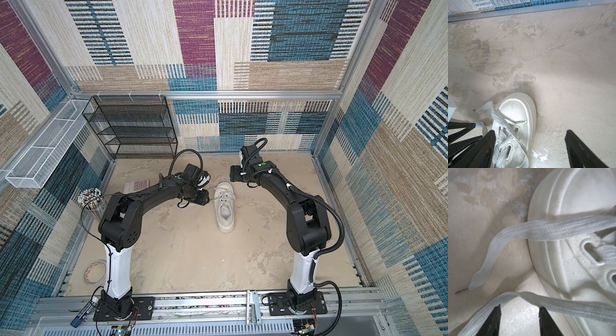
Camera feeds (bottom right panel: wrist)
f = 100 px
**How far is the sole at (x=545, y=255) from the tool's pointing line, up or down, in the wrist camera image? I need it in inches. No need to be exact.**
2 inches up

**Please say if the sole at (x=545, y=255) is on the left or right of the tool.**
Right

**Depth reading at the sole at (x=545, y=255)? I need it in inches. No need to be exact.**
4 inches

